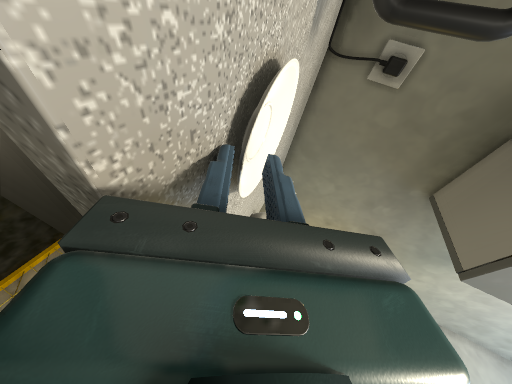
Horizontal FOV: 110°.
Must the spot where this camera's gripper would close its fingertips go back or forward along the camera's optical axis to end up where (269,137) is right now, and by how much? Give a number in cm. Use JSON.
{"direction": "forward", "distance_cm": 9.6}

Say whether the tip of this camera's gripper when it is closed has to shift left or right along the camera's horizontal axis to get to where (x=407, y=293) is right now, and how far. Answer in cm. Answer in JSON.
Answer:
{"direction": "right", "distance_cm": 5.6}

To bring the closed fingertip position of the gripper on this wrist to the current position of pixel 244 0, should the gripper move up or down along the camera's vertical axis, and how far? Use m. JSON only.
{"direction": "up", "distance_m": 0.074}

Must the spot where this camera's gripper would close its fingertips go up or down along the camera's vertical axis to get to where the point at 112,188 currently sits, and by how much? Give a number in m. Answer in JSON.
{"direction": "down", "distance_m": 0.025}

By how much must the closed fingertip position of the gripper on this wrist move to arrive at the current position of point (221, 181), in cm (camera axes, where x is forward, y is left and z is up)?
(-4.9, 1.4, -2.1)

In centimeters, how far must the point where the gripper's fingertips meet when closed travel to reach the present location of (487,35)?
26.2

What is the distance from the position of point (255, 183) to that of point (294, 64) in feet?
0.452

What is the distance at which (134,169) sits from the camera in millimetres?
76

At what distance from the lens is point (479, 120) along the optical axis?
453 mm

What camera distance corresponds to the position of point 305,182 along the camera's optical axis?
0.792 m

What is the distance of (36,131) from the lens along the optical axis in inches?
2.06

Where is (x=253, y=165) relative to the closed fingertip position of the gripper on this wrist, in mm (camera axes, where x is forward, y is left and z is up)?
(81, -3, 8)

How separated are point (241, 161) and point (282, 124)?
0.138m

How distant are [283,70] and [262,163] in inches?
5.05

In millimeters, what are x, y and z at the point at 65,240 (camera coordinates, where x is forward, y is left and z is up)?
(46, 49, -12)

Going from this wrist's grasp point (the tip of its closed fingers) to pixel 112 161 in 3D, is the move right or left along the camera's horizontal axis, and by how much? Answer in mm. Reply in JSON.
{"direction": "left", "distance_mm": 46}

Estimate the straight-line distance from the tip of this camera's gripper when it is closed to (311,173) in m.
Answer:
0.648

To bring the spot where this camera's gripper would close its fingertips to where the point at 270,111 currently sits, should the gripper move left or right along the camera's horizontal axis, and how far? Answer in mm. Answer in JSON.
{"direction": "right", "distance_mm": 23}

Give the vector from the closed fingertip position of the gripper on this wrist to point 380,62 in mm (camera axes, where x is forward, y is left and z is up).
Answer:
(288, -310, 289)

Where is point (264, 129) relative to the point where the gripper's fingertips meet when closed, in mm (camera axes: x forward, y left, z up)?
(68, -16, 49)
